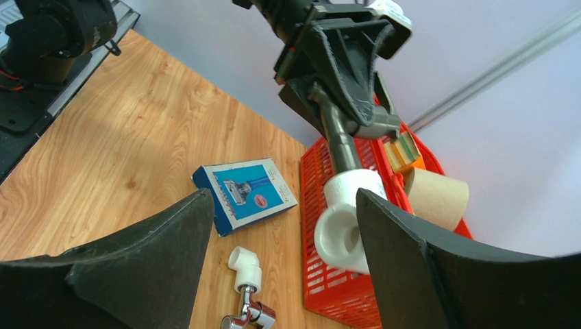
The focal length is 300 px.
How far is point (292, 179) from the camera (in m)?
0.695
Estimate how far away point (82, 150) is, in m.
0.380
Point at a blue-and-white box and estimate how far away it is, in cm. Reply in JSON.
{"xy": [246, 185], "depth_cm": 52.4}
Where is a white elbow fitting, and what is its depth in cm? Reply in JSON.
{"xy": [242, 260], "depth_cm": 42.5}
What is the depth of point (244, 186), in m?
0.520
